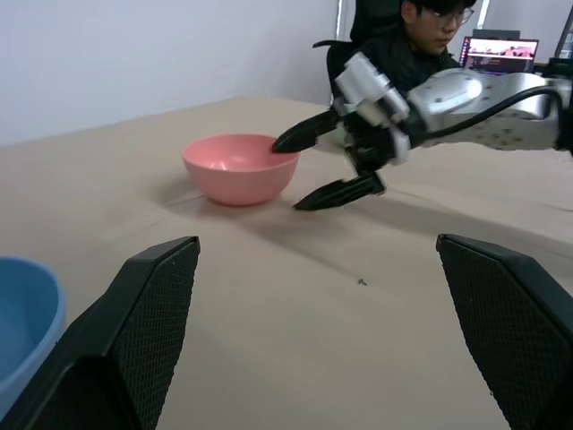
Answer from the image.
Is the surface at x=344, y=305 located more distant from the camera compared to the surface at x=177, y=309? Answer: yes
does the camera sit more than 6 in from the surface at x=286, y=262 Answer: yes
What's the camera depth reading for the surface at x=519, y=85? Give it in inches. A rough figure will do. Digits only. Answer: 12
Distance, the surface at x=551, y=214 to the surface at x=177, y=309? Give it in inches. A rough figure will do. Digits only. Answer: 17
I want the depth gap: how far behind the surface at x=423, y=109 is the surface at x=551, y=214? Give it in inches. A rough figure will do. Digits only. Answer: 3
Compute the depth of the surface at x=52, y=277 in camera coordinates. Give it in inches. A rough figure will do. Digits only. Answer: 8
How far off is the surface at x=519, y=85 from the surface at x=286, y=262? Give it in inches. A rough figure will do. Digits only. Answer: 10
